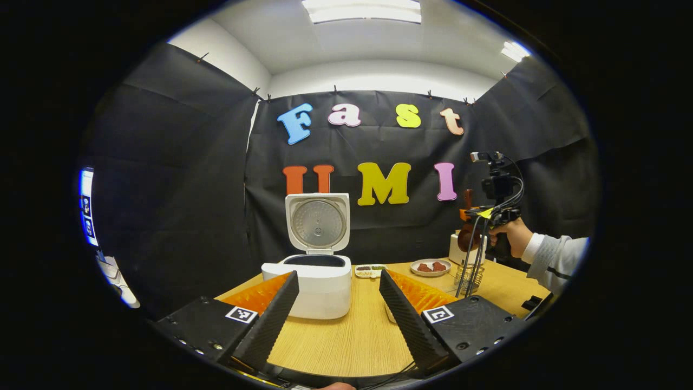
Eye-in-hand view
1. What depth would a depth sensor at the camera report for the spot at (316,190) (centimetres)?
Looks like 102.0 centimetres.
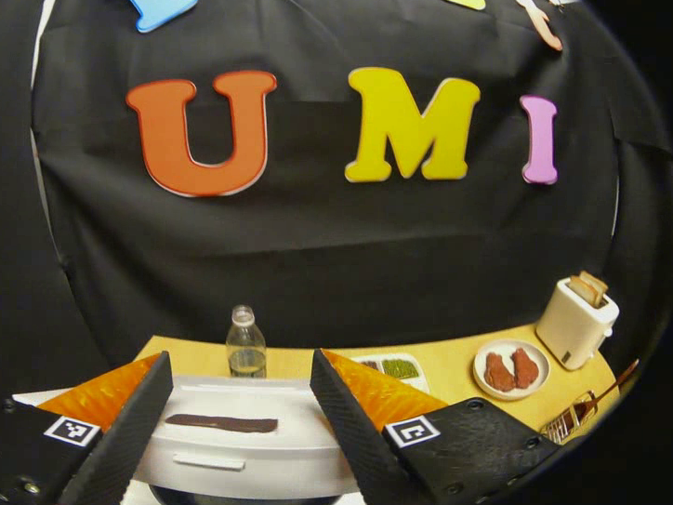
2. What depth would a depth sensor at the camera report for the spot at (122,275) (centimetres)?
Looks like 59.0 centimetres.
